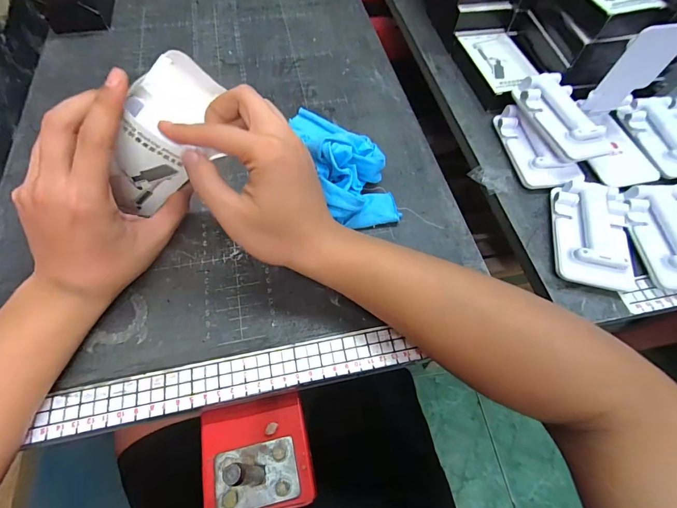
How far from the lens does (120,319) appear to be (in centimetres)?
29.9

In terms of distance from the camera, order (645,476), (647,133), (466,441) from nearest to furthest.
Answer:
1. (645,476)
2. (647,133)
3. (466,441)

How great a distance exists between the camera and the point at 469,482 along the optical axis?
3.129ft

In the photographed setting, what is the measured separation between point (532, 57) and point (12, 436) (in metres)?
0.63

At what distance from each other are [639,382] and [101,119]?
0.37 m

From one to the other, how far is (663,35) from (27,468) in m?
0.99

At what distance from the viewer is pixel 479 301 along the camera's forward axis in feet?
0.80

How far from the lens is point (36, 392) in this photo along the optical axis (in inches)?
9.91

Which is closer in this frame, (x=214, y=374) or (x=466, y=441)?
(x=214, y=374)

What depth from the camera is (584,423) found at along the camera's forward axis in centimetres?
22.7

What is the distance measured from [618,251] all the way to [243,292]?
1.109 ft

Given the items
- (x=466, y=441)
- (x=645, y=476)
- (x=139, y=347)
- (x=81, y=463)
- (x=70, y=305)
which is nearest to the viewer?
(x=645, y=476)

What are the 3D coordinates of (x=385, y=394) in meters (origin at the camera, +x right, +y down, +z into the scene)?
(0.066, 0.196, 0.501)

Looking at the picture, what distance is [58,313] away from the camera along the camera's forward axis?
0.839 ft

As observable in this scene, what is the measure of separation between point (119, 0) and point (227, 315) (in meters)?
0.54

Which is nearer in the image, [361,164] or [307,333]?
[307,333]

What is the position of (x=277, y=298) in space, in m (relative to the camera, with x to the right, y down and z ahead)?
(-0.053, 0.039, 0.315)

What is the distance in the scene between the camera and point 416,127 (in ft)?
1.39

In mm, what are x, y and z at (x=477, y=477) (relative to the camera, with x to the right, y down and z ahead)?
(368, 592, 957)

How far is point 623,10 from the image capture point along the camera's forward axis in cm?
35.8

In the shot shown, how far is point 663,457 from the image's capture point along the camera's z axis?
19.9cm

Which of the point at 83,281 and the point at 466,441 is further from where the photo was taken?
the point at 466,441

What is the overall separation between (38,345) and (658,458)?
15.36 inches
